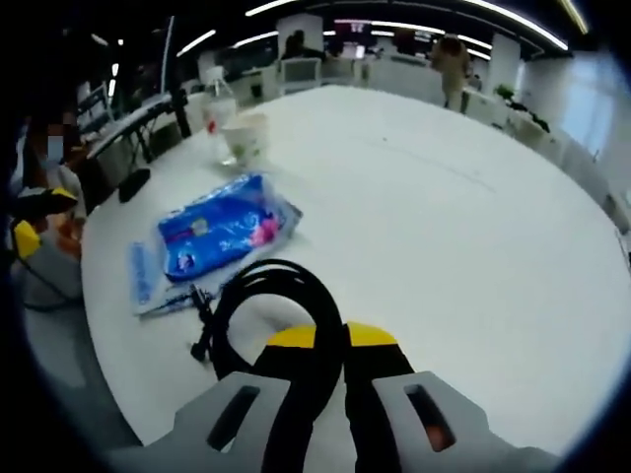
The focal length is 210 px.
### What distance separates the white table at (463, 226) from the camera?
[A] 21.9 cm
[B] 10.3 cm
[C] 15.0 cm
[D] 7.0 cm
[A]

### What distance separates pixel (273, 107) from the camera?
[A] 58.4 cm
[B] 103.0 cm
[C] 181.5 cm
[A]

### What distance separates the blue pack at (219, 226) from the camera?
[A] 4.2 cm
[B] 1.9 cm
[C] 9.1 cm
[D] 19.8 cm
[D]

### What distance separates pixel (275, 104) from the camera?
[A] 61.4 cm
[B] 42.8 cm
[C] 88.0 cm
[A]

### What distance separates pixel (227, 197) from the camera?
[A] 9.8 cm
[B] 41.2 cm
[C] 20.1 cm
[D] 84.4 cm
[C]

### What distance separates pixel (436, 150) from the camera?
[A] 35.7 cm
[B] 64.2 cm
[A]

